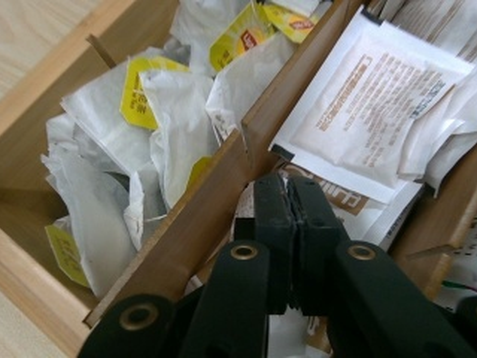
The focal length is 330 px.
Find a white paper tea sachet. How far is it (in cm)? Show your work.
Location: (386, 75)
Edge pixels: (317, 74), (407, 129)
Size in pixels = √((407 - 317)² + (129 - 74)²) = 105 px
True size ≈ 4.2 cm
Depth = focal length × true size / size in pixels = 330 × 4.2 / 105 = 13.2 cm
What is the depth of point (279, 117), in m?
0.125
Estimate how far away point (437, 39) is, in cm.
13.8
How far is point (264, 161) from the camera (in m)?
0.130
